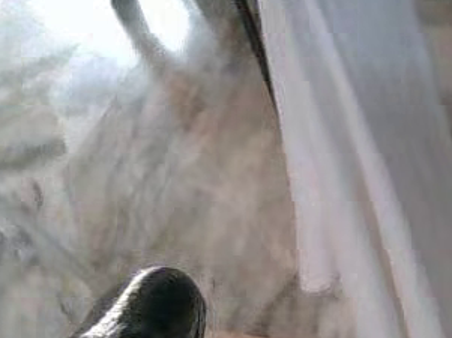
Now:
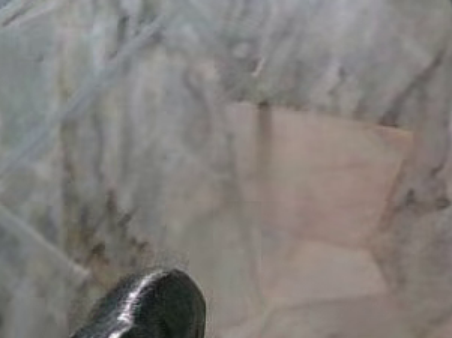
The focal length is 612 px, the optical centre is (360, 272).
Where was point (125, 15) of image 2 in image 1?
[2, 238]
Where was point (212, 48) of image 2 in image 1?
[88, 266]
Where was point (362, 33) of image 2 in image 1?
[233, 243]
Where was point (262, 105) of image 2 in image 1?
hidden
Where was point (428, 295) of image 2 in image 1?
out of view
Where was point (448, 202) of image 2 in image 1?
out of view
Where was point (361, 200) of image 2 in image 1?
out of view
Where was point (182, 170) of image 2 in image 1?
out of view
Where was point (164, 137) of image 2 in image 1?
out of view
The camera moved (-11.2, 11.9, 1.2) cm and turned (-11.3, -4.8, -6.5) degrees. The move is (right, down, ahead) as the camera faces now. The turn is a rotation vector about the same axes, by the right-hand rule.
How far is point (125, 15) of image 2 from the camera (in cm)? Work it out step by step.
Match in image 1: (2, 238)
Lens distortion: small
Corrected for the turn = (2, 238) rotated by (11.3, 4.8, 6.5) degrees = (69, 81)
Parallax in y = 81 − 15 = 66 px
Pixels from centre = 81 − 272 = -191 px
Depth = (focal length × move down − pixels from centre × move ahead) / parallax = (612 × 11.9 − (-191) × 1.2) / 66 = (7282.8 − (-229.2)) / 66 = 7512 / 66 = 113.8 cm
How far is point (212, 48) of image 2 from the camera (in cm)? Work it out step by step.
Match in image 1: (88, 266)
Lens distortion: small
Corrected for the turn = (88, 266) rotated by (11.3, 4.8, 6.5) degrees = (150, 118)
Parallax in y = 118 − 48 = 70 px
Pixels from centre = 118 − 272 = -154 px
Depth = (focal length × move down − pixels from centre × move ahead) / parallax = (612 × 11.9 − (-154) × 1.2) / 70 = (7282.8 − (-184.8)) / 70 = 7467.6 / 70 = 106.7 cm
